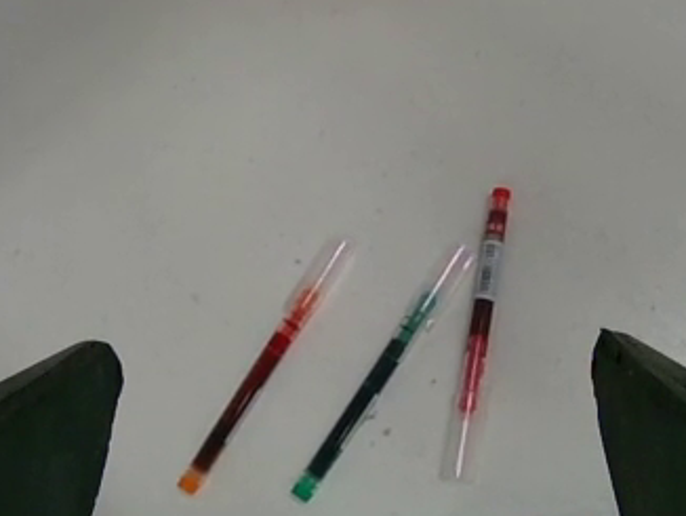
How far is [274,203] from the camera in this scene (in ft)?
1.44

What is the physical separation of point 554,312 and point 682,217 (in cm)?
7.7

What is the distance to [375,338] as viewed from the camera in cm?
40.2

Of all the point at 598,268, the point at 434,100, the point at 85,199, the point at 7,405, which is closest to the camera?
the point at 7,405

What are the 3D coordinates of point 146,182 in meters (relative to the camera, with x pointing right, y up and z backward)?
(-0.108, 0.042, -0.463)

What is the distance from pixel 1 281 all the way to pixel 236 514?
189mm

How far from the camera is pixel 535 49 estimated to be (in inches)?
17.20

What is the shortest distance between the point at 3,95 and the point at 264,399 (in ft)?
0.84

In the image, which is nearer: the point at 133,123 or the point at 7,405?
the point at 7,405

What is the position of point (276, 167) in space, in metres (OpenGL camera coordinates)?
(-0.035, 0.048, -0.447)

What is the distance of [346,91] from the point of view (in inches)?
17.88

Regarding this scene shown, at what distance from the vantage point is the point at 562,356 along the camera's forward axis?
378 millimetres

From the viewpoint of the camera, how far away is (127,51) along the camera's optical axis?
19.63 inches

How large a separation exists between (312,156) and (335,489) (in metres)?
0.17

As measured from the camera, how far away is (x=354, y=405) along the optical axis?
38.8cm

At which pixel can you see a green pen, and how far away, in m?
(379, 378), 0.391 m

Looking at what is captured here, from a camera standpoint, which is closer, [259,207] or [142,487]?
[142,487]

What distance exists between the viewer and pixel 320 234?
42.8 cm
